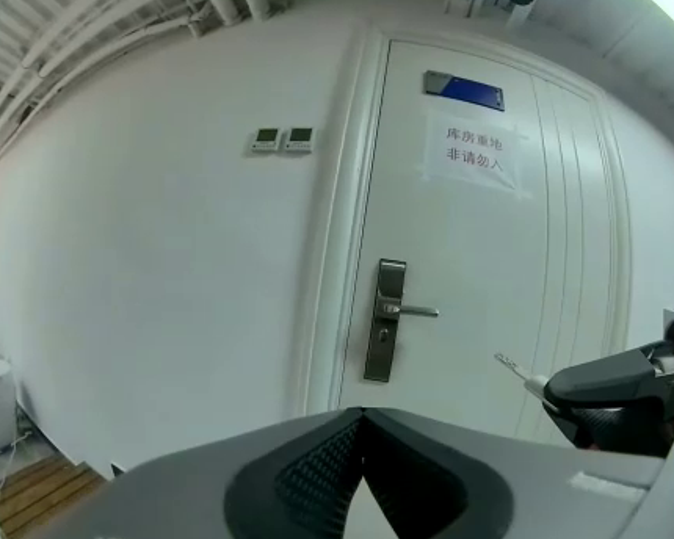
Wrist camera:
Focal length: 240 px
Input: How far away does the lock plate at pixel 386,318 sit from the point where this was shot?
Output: 592 millimeters
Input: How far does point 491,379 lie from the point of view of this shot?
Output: 540 millimeters
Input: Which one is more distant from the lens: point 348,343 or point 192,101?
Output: point 192,101
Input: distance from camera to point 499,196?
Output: 596 millimeters
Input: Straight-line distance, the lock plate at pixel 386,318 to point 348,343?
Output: 121 millimeters
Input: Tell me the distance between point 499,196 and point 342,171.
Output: 461 millimeters
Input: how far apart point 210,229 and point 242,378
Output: 454 millimeters
